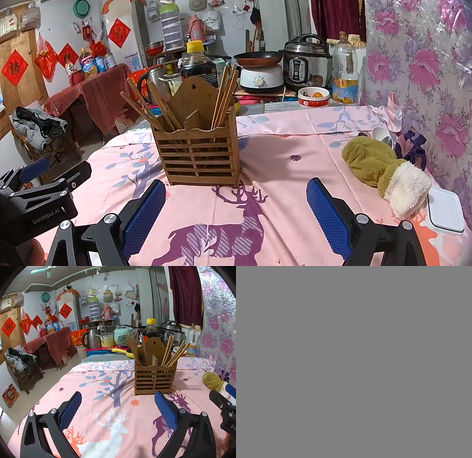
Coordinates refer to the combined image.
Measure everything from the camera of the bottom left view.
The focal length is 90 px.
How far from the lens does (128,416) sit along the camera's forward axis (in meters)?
0.237

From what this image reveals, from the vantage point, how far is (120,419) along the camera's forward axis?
0.228 metres

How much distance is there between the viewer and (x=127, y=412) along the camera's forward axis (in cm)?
25.1

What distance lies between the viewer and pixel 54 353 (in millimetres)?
1313

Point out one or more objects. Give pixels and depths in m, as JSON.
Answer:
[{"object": "slatted wooden utensil holder", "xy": [155, 378], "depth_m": 0.282}]

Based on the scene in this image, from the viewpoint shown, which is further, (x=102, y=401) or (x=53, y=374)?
(x=53, y=374)

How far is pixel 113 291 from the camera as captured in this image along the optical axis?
1.716m

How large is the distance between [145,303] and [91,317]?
4.362 ft

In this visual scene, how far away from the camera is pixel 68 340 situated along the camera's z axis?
68.48 inches

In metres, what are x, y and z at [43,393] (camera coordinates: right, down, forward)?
(-1.187, 0.416, 1.017)

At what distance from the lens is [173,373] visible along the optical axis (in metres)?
0.267

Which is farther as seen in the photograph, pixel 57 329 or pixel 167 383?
pixel 57 329

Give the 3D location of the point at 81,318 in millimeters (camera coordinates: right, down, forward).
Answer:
(-830, -1075, 1719)

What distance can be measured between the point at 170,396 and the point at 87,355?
0.915 metres

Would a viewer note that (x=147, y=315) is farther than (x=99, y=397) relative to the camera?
Yes

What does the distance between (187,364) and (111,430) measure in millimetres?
577

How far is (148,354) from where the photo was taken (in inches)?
12.34

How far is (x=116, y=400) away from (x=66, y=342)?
1.885m
